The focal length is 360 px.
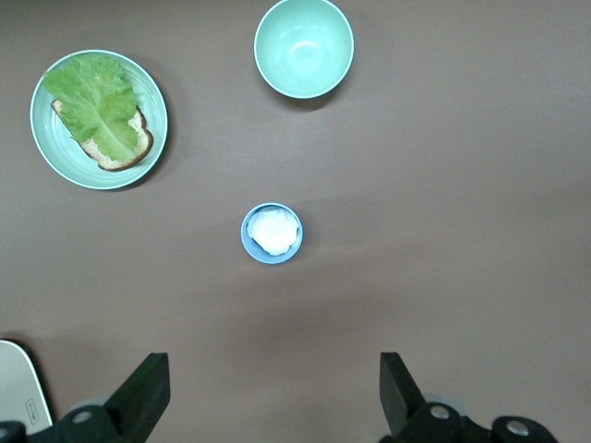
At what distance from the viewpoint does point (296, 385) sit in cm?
58.4

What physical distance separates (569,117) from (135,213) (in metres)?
0.68

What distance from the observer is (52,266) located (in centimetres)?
56.2

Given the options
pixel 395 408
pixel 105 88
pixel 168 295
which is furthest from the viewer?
pixel 168 295

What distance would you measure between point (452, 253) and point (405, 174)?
0.476 feet

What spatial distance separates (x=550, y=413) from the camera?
0.59m

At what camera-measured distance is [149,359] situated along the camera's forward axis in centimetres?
14.3

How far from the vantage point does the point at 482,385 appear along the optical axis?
0.58 meters

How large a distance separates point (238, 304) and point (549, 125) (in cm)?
55.2

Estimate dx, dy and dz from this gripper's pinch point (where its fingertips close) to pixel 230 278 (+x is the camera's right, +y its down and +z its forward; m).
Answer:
(-0.097, 0.021, 0.400)

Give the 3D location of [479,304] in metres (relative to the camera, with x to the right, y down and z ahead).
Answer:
(0.290, 0.126, 0.569)

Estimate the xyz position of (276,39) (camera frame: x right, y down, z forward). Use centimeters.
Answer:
(-3.1, -26.4, 50.4)

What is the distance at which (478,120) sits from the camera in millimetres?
538

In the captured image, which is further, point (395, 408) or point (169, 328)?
point (169, 328)

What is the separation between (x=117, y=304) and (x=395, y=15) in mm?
614

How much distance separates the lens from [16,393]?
1.895 feet

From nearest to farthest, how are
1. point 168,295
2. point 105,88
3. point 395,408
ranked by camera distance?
point 395,408 → point 105,88 → point 168,295

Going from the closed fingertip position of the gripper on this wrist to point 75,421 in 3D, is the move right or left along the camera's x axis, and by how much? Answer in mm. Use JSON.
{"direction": "left", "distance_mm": 53}

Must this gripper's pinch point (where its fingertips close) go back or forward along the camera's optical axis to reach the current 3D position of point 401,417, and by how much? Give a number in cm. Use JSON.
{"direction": "back", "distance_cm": 4.7}

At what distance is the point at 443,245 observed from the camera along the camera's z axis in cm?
55.9

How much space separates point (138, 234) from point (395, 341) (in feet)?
1.45

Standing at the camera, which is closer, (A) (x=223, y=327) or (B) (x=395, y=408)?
(B) (x=395, y=408)

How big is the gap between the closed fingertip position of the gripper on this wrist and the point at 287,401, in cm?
48.0

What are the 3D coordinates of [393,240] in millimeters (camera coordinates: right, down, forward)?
(149, 23, 558)

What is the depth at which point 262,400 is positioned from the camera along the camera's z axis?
0.59 metres

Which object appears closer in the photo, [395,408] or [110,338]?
[395,408]

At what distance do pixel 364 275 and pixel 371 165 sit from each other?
0.17 m
